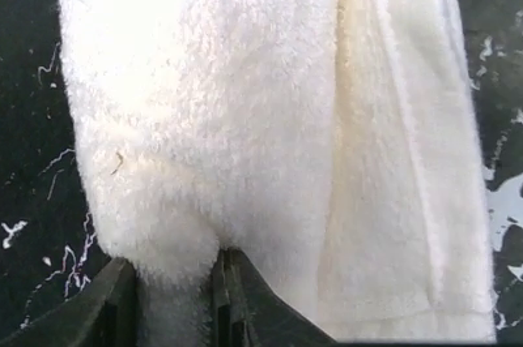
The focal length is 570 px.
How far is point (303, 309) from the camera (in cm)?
15.1
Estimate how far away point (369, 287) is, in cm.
14.6
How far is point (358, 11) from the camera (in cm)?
13.6
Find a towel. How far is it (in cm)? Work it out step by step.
Position in the image: (267, 78)
Endpoints: (83, 184), (476, 136)
Span in pixels = √((476 − 83)² + (184 − 136)²) = 396 px
Real span ≈ 9.1 cm
Depth = focal length × real span / span in pixels = 570 × 9.1 / 396 = 13.1 cm
